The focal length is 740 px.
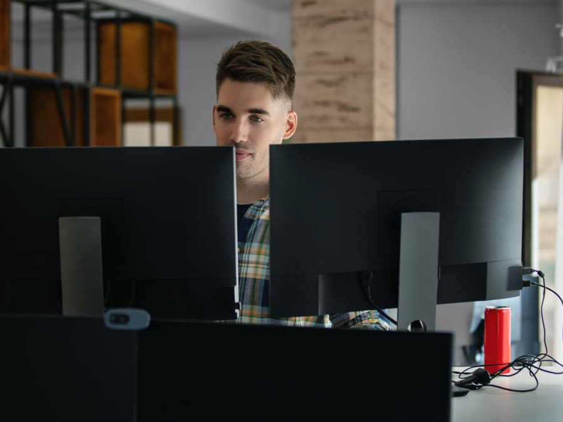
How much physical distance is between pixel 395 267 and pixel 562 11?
16.1 ft

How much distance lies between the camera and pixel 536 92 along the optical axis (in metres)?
4.47

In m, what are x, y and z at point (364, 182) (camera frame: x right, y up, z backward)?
(0.17, 0.06, -1.49)

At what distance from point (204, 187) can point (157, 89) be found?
4.59 meters

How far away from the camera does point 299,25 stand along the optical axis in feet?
12.9

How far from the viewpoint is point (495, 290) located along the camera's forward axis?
1.67 m

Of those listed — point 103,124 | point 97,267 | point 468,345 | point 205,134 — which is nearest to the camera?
point 97,267

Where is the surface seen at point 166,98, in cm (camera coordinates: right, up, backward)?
(-93, 91, -595)

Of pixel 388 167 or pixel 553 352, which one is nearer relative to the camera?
pixel 388 167

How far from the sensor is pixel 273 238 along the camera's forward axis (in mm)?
1430

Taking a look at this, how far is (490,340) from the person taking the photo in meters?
1.98

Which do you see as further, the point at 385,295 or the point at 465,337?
the point at 465,337

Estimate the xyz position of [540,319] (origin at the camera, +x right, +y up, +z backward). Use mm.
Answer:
(1359, -572, -3941)

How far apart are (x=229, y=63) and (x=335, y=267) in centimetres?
74

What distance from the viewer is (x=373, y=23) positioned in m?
3.87

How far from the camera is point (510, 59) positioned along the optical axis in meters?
6.54

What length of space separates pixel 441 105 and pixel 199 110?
7.59 ft

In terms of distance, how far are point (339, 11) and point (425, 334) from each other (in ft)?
10.8

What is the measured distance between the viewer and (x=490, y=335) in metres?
1.98

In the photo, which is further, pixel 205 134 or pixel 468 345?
pixel 205 134

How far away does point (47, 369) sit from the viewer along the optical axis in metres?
0.90

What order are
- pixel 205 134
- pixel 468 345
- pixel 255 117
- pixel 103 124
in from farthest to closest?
pixel 205 134
pixel 103 124
pixel 468 345
pixel 255 117

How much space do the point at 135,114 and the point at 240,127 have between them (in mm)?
5798
